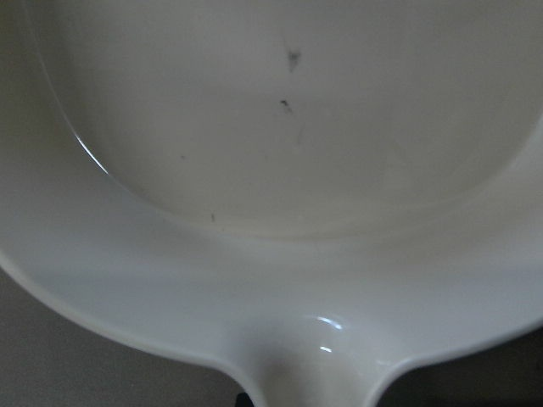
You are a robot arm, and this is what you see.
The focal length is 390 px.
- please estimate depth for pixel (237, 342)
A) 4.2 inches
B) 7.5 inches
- A)
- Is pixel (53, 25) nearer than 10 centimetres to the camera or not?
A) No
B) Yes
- A)
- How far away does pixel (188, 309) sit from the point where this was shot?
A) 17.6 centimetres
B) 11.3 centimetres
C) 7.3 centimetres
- B)
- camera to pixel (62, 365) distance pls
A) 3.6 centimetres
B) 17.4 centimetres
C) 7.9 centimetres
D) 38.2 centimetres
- B)
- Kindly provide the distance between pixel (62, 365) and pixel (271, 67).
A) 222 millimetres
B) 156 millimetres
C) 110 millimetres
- B)
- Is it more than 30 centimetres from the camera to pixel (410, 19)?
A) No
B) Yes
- A)
